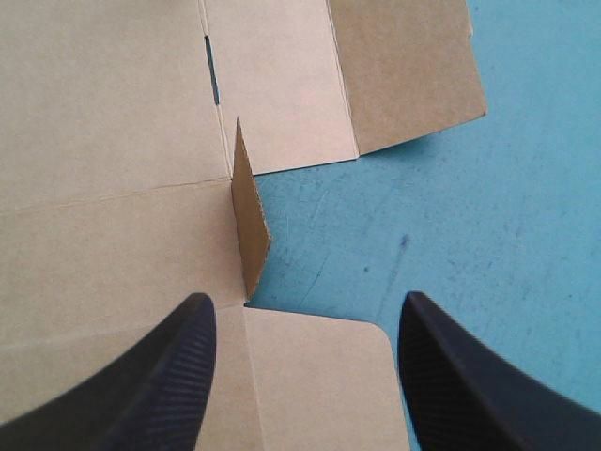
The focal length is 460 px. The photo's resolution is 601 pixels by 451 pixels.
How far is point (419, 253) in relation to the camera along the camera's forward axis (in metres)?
0.361

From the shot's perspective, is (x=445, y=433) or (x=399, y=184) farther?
(x=399, y=184)

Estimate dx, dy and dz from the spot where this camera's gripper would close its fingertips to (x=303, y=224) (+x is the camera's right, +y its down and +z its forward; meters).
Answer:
(0.002, -0.016, 0.238)

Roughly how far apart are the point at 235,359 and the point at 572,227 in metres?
0.283

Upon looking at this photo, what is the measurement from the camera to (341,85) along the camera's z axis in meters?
0.384

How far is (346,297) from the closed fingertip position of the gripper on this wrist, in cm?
23.4

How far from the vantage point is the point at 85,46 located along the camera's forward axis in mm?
373

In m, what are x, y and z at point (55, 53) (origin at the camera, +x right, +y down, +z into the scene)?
(-0.192, -0.119, 0.369)

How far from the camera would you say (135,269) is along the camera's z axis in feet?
1.111

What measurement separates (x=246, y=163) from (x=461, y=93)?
0.164m

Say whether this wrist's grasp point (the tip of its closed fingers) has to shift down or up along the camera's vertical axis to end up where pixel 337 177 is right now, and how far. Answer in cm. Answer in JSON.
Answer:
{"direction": "up", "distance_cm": 5.3}

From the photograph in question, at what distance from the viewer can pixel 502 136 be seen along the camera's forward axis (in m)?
0.386

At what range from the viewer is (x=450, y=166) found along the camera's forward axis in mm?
377

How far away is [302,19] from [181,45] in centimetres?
10.3

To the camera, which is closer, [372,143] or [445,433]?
[445,433]

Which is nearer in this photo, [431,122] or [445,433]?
[445,433]

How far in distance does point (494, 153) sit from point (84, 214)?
1.063ft

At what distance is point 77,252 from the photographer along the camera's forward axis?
33.8 cm

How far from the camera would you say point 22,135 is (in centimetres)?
35.3

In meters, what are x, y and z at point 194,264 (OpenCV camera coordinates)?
(-0.077, 0.045, 0.343)

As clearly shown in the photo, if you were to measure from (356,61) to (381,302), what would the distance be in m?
0.193

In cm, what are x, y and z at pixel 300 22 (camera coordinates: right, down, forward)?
(0.0, -15.3, 39.3)

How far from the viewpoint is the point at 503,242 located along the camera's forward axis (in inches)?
14.48

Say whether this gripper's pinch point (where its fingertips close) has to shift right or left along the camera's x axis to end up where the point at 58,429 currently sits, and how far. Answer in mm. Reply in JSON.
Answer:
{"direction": "left", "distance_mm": 34}

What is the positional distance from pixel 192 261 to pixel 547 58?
34.3 cm
